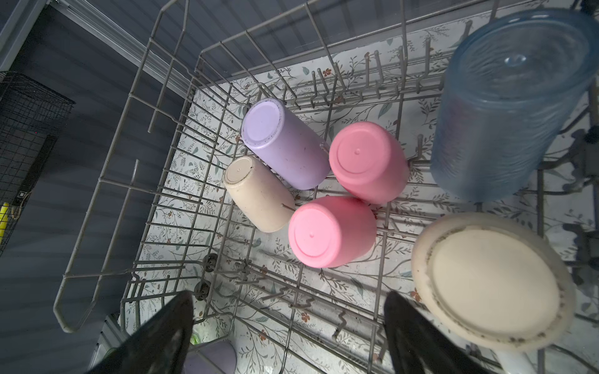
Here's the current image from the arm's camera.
So how long's the lilac cup located at x=277, y=136? Give it in metres. Roughly is fine. -> ~0.14 metres
Please work out how wide the lilac cup located at x=277, y=136 is. Give it in metres. Roughly is fine. -> ~0.07 metres
How far away does the lilac cup located at x=277, y=136 sit from the point where this was shot? Give it in metres. Roughly is fine. -> ~0.22 metres
